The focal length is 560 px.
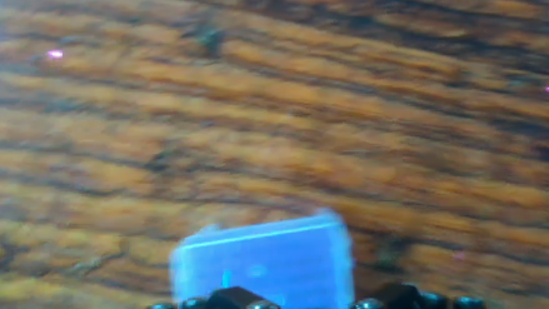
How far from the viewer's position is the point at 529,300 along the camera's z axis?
34.9 cm

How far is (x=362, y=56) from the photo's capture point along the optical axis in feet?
1.128

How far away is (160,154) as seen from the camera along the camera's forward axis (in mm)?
353

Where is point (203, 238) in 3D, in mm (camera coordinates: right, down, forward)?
(-39, 46, 321)

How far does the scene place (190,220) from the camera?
13.97 inches

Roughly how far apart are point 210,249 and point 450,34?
7.58 inches

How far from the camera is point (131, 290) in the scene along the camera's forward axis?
14.14 inches

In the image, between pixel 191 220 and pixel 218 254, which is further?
pixel 191 220

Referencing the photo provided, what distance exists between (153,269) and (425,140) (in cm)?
18.6

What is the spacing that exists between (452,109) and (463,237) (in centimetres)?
8.1

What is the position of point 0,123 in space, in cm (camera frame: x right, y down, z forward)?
(-16.3, -1.9, 35.6)

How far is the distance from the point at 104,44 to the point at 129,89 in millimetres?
31

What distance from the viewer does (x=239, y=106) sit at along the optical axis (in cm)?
34.9

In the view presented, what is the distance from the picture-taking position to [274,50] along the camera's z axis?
1.135 feet

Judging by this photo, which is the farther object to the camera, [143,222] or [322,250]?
[143,222]

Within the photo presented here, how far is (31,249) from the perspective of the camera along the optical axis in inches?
14.16

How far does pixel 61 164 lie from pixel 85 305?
3.43 inches

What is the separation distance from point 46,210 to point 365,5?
0.230m

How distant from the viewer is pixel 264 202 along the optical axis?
35.2 cm

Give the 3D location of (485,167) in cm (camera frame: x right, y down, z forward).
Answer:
(13.2, 0.8, 34.5)

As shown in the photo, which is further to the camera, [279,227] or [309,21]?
[309,21]
